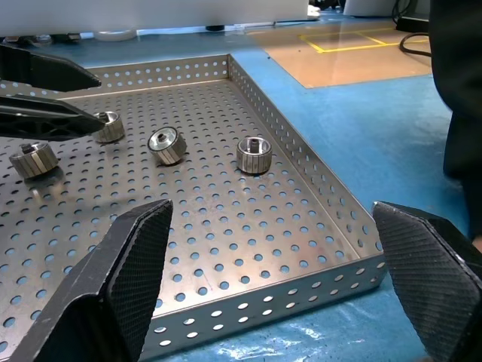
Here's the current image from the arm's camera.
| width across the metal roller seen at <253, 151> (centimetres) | 3 |
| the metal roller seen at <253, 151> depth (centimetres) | 28 |
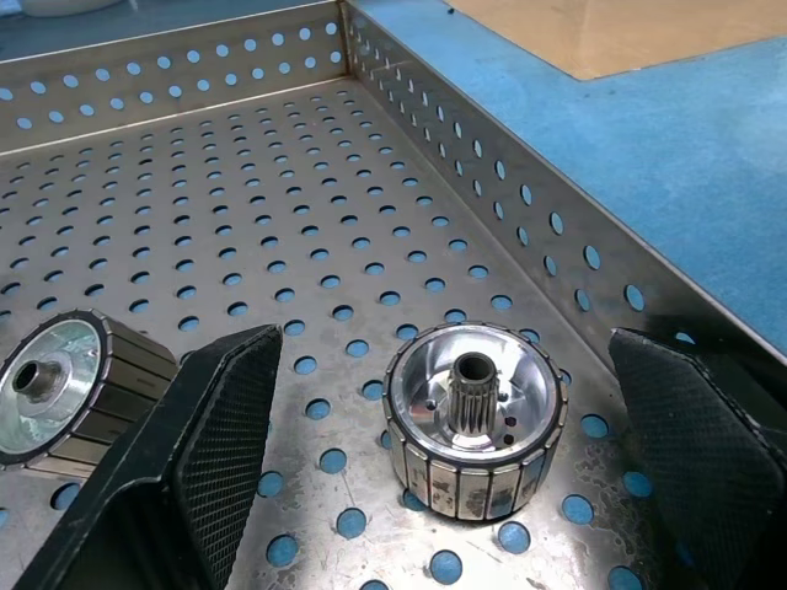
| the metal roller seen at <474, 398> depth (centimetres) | 8 |
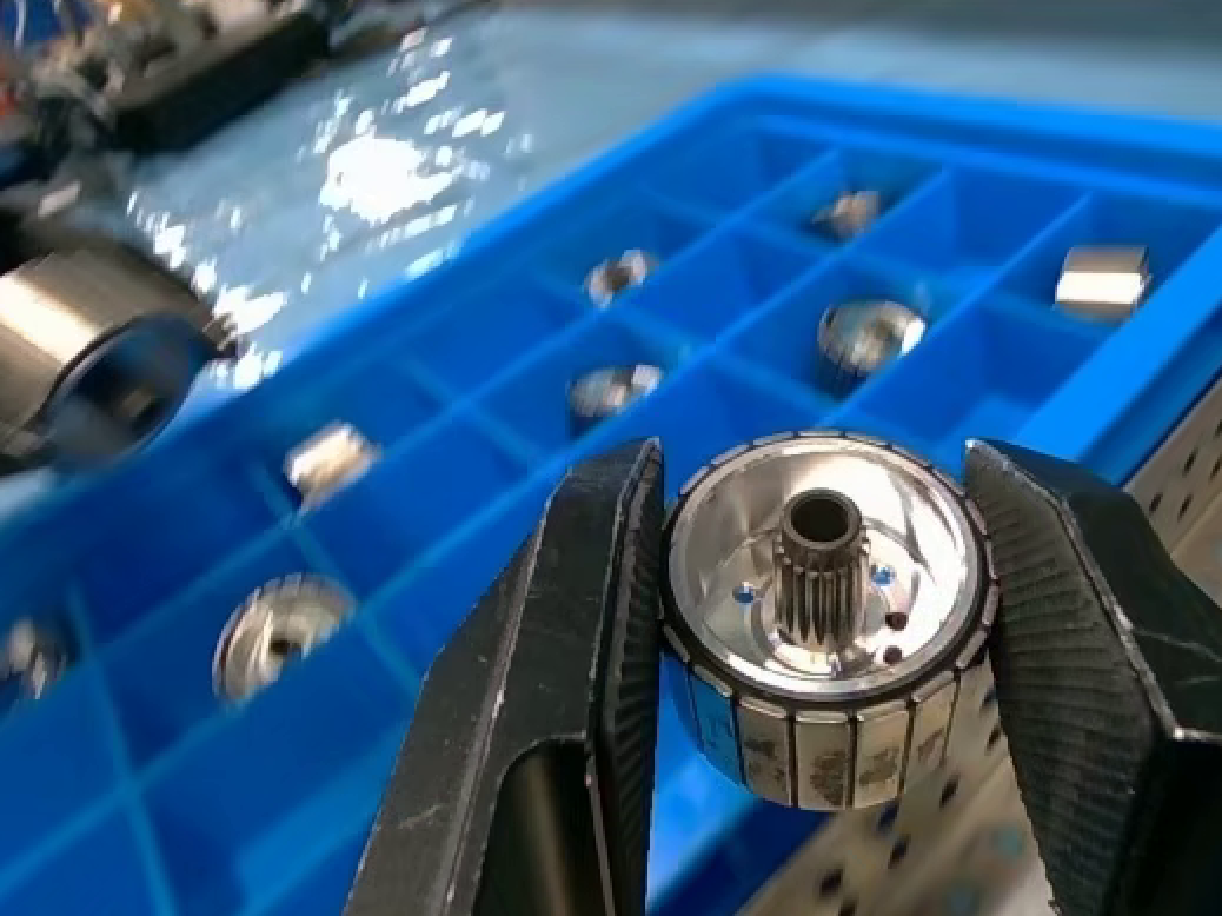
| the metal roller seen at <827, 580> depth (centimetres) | 8 |
